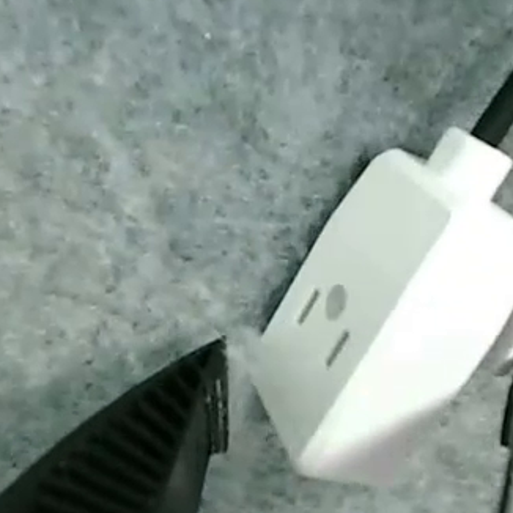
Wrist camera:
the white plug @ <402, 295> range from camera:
10.0cm
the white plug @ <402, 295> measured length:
5.5cm
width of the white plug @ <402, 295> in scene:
3.1cm
